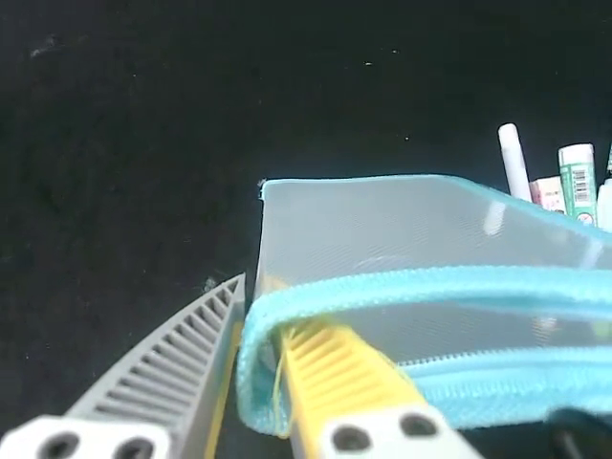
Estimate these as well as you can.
depth of the surface at (170, 107) (inches) = 12
Euclidean the surface at (211, 279)–the surface at (572, 20) (inches) = 12
the surface at (419, 104)–the surface at (170, 107) distance (inches) = 7
sensor-to-surface at (56, 51) distance (inches) = 12
3D dist the surface at (56, 51) to the surface at (353, 128) (inches) = 8
the surface at (419, 104) range from camera (inches) = 12
